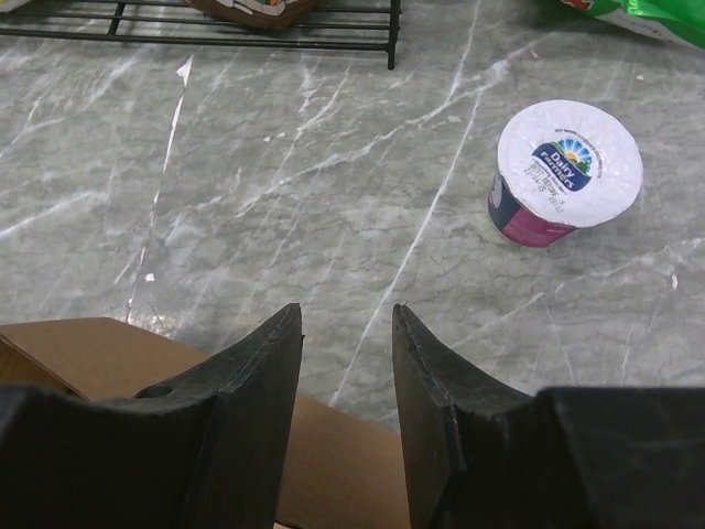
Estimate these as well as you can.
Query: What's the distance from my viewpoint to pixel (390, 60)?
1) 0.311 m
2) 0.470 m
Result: 1)
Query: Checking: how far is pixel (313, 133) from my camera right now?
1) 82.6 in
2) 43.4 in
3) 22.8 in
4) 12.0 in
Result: 4)
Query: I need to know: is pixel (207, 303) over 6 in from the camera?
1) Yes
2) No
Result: 1)
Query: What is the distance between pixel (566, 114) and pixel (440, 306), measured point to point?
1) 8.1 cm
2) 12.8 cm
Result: 2)
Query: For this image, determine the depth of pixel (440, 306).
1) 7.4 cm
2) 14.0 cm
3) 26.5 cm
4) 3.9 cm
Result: 3)
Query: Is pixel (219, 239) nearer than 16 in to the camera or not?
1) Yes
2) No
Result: 1)
